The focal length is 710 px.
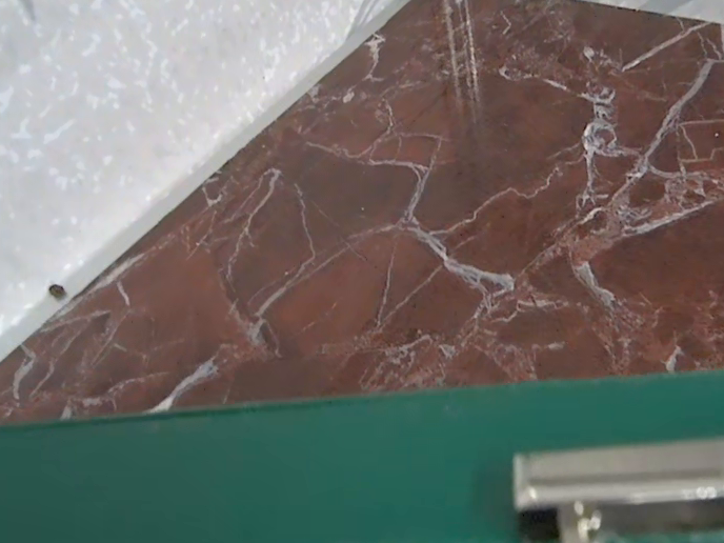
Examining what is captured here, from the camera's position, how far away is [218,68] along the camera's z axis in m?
0.523

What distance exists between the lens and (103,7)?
0.445 m

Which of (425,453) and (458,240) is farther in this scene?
(458,240)

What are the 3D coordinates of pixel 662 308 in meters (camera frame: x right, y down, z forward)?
(0.148, 0.017, 0.335)

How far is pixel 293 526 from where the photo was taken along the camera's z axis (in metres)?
0.082

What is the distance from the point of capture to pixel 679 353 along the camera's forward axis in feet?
1.044

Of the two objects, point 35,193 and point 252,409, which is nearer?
point 252,409

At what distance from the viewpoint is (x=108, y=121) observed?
470mm

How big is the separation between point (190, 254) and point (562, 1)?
33.9 centimetres

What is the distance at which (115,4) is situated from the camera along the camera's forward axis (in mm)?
448

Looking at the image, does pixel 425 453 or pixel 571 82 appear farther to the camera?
pixel 571 82

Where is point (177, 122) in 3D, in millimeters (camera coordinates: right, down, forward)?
(-127, -101, 510)

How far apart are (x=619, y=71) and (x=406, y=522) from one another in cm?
45.0

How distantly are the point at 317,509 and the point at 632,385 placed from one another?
0.133ft

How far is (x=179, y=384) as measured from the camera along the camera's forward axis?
378 mm

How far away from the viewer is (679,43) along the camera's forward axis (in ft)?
1.538

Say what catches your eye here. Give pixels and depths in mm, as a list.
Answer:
- clasp (689, 490): 67 mm

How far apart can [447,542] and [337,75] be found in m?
0.492
